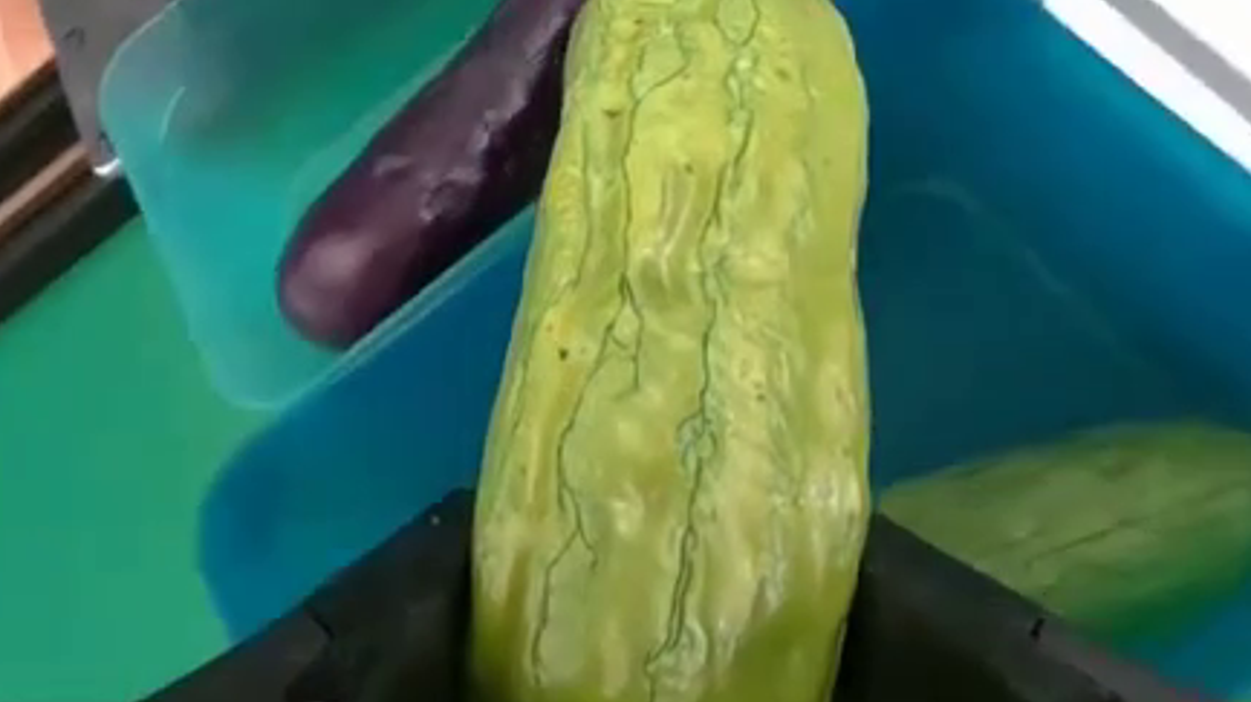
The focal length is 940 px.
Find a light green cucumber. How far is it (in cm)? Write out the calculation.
Position in the image: (677, 327)
Edge pixels: (495, 401), (867, 428)
Size in pixels = √((867 − 495)² + (428 − 401)²) = 373 px
Actual size ≈ 3.5 cm
Distance from the camera = focal length × actual size / size in pixels = 940 × 3.5 / 373 = 8.8 cm
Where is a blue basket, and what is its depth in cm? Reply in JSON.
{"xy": [1021, 267], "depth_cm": 21.2}
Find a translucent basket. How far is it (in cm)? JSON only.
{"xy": [258, 93], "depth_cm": 26.6}
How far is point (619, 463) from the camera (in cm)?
8.1
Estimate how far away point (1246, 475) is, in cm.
16.9
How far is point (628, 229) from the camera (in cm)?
9.0
